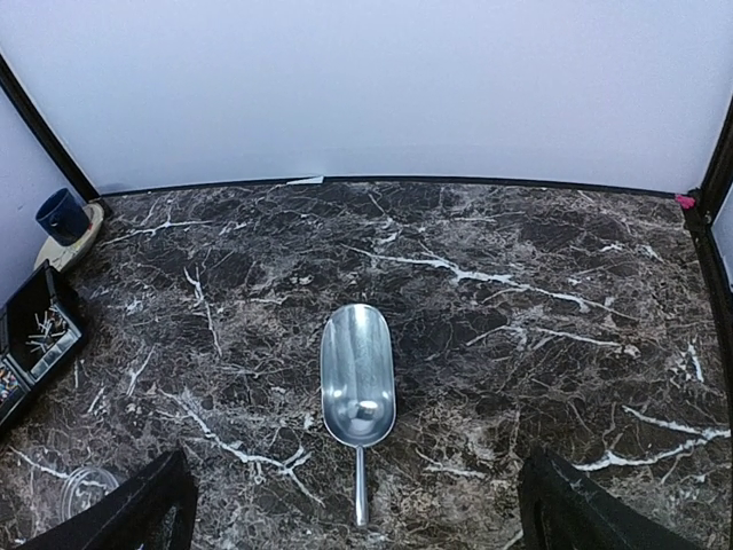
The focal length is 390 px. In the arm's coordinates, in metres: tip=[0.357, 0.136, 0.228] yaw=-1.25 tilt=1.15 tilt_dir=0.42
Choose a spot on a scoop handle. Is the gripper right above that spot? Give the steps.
Scoop handle: pixel (360, 495)
Going straight down, the gripper lands at: (422, 522)
Error right in the image ≈ -0.044 m
Error up in the image ≈ 0.023 m
Image right, in the arm's axes = (cos(yaw), sin(yaw)) = (cos(-1.25), sin(-1.25)) = (0.315, -0.949)
Image up, in the arm's axes = (-sin(yaw), cos(yaw)) = (0.949, 0.315)
Move = error right · image right + error up · image up = -0.044 · (0.315, -0.949) + 0.023 · (0.949, 0.315) = (0.008, 0.049) m
New position = tip + move = (0.357, 0.136) + (0.008, 0.049) = (0.365, 0.185) m
Distance to move = √(0.008² + 0.049²) = 0.050 m
Lined up (within 0.02 m)? 0.050 ≥ 0.02, so no
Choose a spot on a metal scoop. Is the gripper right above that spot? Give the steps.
Metal scoop: pixel (357, 371)
Going straight down, the gripper lands at: (422, 522)
Error right in the image ≈ -0.039 m
Error up in the image ≈ 0.117 m
Image right, in the arm's axes = (cos(yaw), sin(yaw)) = (cos(-1.25), sin(-1.25)) = (0.315, -0.949)
Image up, in the arm's axes = (-sin(yaw), cos(yaw)) = (0.949, 0.315)
Move = error right · image right + error up · image up = -0.039 · (0.315, -0.949) + 0.117 · (0.949, 0.315) = (0.099, 0.074) m
New position = tip + move = (0.357, 0.136) + (0.099, 0.074) = (0.456, 0.210) m
Distance to move = √(0.099² + 0.074²) = 0.124 m
Lined up (within 0.02 m)? 0.124 ≥ 0.02, so no
